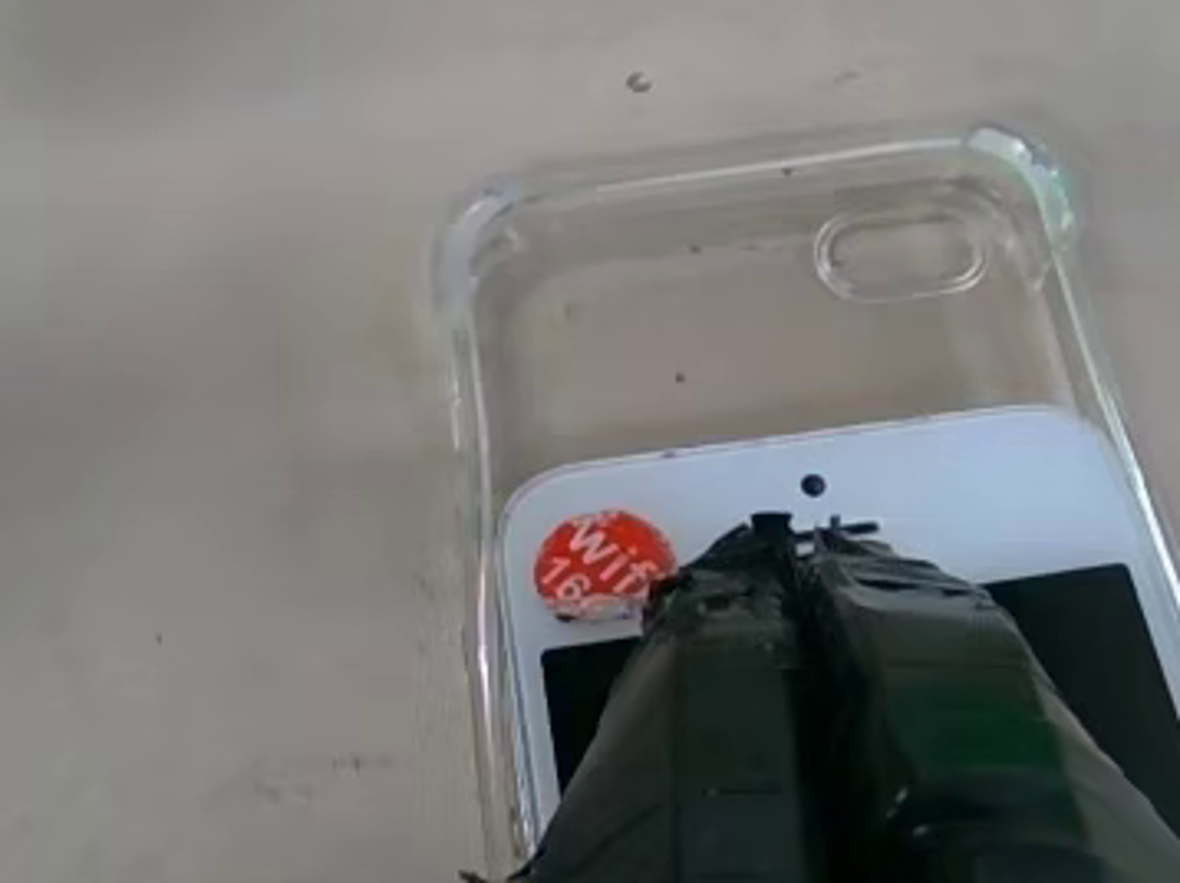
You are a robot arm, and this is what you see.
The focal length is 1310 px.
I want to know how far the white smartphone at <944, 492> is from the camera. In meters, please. approx. 0.107 meters
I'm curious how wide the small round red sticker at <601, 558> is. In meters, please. approx. 0.011 meters
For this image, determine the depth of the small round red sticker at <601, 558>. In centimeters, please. approx. 10.1 centimeters
